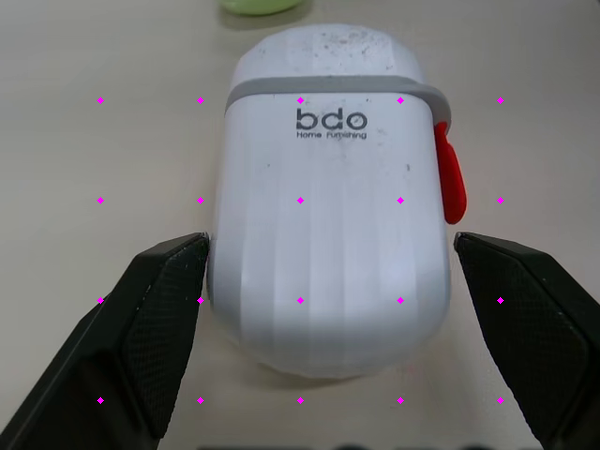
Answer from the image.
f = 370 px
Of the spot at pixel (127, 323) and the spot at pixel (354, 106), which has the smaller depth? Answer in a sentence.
Looking at the spot at pixel (127, 323) and the spot at pixel (354, 106), the camera sits closer to the spot at pixel (127, 323).
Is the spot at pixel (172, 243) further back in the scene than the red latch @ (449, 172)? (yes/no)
No.
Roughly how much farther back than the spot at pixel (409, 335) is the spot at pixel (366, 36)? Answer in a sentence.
From the camera, the spot at pixel (366, 36) is more distant than the spot at pixel (409, 335) by 3.7 cm.
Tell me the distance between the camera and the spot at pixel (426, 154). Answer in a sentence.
The distance from the camera to the spot at pixel (426, 154) comes out to 10.0 cm.
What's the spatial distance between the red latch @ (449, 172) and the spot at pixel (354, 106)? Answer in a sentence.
The spot at pixel (354, 106) lies at a distance from the red latch @ (449, 172) of about 3.5 cm.
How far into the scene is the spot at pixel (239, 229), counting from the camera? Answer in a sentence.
The range from the camera to the spot at pixel (239, 229) is 8.9 cm.
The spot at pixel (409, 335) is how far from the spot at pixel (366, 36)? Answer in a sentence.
Taking depth into account, the spot at pixel (366, 36) and the spot at pixel (409, 335) are 9.3 cm apart.
